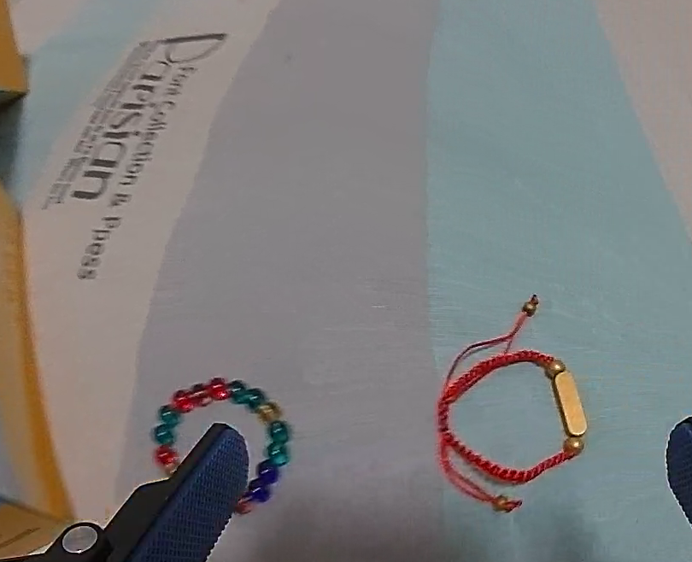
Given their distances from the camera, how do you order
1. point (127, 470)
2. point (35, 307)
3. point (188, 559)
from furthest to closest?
point (35, 307) > point (127, 470) > point (188, 559)

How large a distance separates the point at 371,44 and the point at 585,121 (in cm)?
17.7

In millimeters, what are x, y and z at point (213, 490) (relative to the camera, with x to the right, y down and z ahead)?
(-29, 42, 99)

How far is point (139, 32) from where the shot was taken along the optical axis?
46.0 cm

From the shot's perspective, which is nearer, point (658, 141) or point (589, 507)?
point (589, 507)

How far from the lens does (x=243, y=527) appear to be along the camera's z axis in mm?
205

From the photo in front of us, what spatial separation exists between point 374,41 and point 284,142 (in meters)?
0.128

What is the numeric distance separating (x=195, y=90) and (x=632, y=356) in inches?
13.86

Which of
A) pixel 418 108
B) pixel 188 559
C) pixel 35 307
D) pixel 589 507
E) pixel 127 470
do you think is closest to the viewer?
pixel 188 559

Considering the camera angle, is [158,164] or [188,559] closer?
[188,559]

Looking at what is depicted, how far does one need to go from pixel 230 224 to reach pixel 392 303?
10.8cm

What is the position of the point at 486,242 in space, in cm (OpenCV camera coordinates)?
(7.3, -2.0, 26.6)

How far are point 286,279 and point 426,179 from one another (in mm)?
99

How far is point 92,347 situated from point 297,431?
0.417 feet

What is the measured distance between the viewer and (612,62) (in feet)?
1.138

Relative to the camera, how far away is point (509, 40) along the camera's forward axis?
14.61 inches

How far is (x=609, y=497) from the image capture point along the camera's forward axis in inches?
7.38

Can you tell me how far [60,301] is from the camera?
0.283 meters

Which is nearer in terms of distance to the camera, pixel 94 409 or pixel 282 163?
pixel 94 409

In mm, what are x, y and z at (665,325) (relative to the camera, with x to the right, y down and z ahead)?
(155, 22, 223)

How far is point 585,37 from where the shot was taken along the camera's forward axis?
36.9 centimetres

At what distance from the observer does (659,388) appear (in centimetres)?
20.7

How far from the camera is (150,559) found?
74 mm
